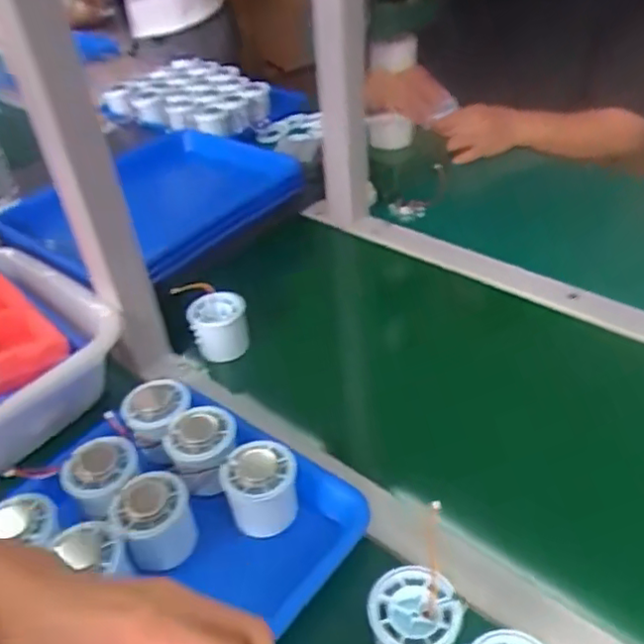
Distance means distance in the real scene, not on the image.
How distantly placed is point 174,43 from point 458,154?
0.71 m

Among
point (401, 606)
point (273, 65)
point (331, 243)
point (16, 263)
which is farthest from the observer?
point (273, 65)

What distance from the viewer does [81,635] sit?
0.837 ft

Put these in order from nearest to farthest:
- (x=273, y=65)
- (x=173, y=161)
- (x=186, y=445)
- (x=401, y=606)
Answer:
(x=401, y=606), (x=186, y=445), (x=173, y=161), (x=273, y=65)

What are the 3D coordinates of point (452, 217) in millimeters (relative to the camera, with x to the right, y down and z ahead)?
(185, -148, 887)

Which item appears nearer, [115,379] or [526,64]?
[115,379]

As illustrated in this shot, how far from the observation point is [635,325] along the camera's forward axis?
65.8cm

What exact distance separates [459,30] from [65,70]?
637 mm

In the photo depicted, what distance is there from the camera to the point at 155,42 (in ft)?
4.21

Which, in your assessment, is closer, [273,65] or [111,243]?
[111,243]

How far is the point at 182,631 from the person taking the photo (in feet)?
0.85

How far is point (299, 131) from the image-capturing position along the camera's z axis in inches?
41.03

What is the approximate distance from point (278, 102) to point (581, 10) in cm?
50.6

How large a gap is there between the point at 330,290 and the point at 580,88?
572 mm

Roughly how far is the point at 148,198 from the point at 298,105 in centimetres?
29.7

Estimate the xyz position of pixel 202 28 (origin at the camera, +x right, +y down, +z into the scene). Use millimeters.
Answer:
(-244, -601, 1281)

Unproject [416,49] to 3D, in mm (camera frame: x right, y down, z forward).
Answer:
(131, -377, 865)

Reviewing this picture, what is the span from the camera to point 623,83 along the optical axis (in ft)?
3.40

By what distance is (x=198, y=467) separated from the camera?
0.49m

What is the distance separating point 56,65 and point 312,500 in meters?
0.38

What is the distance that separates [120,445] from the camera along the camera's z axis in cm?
50.3

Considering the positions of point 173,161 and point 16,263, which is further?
point 173,161

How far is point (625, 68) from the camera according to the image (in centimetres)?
101.7
